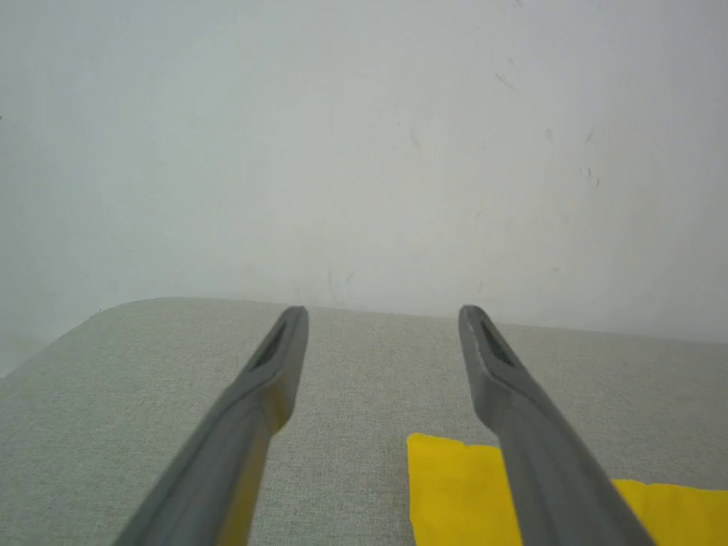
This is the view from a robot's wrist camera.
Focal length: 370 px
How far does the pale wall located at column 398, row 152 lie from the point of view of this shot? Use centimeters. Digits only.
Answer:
56.8
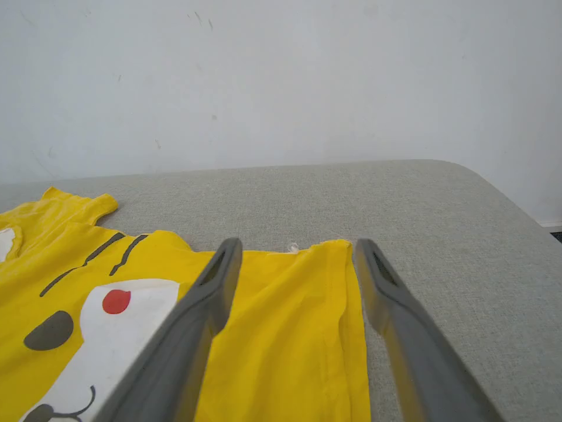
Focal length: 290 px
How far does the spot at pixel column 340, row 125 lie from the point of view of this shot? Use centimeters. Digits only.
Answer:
57.2
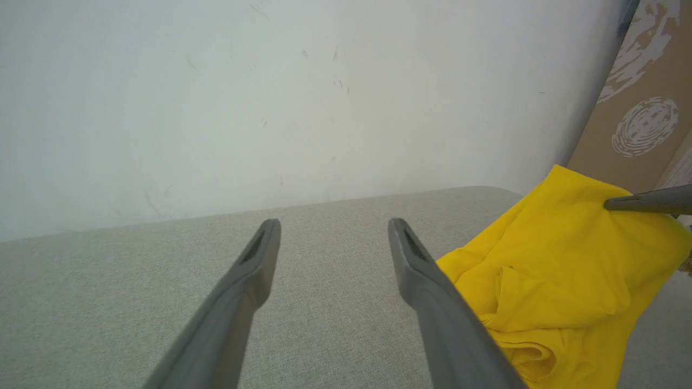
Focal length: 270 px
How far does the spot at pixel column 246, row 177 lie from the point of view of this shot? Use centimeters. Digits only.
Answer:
57.5
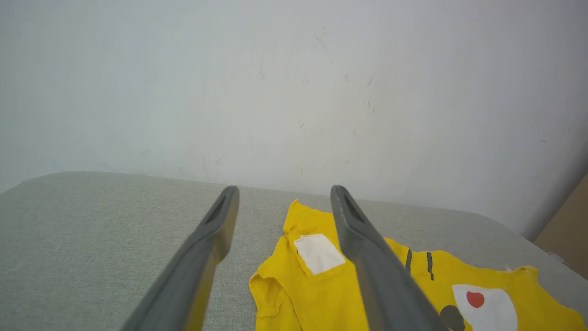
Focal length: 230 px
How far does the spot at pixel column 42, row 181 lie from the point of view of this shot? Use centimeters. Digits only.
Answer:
37.7
